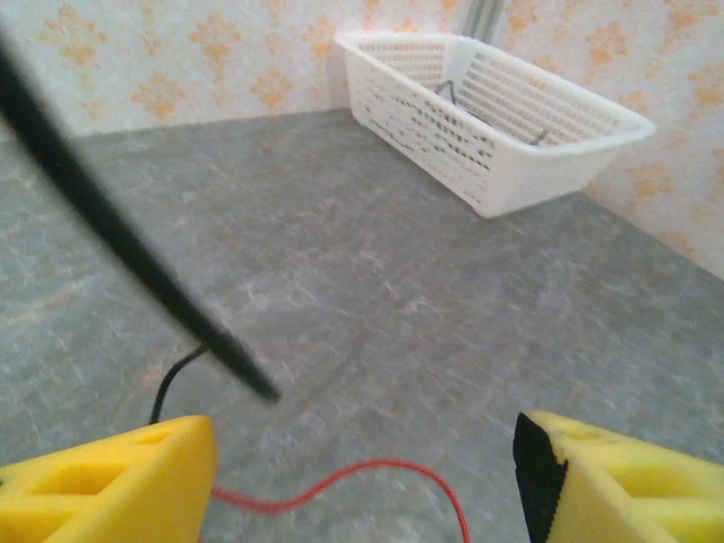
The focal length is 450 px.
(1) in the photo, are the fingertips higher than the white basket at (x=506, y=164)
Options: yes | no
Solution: no
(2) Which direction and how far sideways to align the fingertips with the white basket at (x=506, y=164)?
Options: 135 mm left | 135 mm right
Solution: 135 mm right
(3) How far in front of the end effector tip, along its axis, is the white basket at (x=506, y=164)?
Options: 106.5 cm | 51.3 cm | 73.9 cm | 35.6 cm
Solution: 35.6 cm
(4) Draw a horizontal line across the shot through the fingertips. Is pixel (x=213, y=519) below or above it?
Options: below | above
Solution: below
